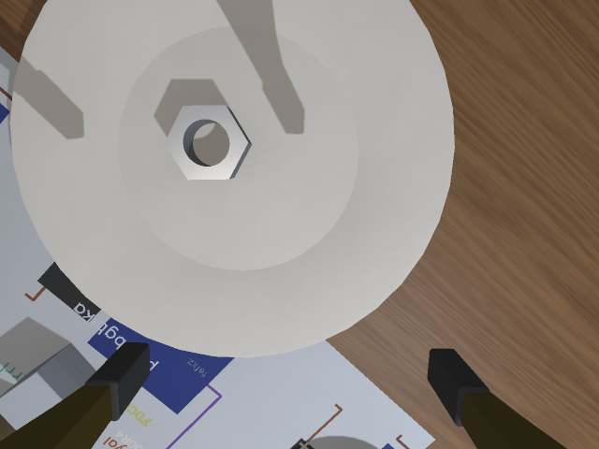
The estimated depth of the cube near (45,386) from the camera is 20.4 centimeters.
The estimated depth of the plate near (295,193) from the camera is 22.0 centimeters.
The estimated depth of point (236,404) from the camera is 24.7 centimeters.
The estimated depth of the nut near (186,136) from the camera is 19.8 centimeters.
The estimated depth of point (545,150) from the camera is 22.4 centimeters.
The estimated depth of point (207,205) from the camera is 21.9 centimeters.
